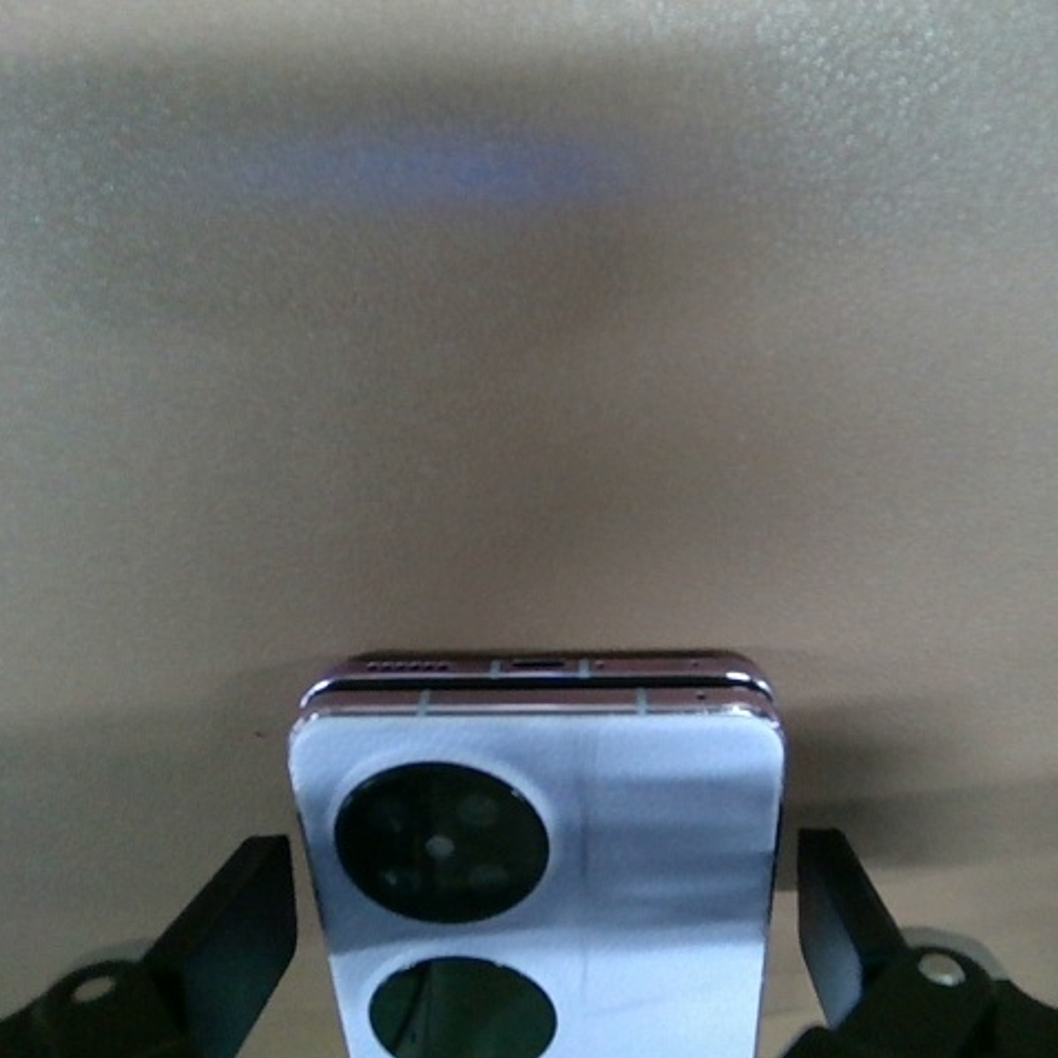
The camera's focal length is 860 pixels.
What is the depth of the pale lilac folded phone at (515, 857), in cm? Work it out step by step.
True size ≈ 7.3 cm
Edges: (310, 857), (773, 857)
Size in the image = 773 - 310 = 463 px
Depth = focal length × true size / size in the image = 860 × 7.3 / 463 = 13.6 cm
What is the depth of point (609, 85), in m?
0.102
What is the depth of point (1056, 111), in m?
0.103
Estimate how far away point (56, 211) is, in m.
0.107
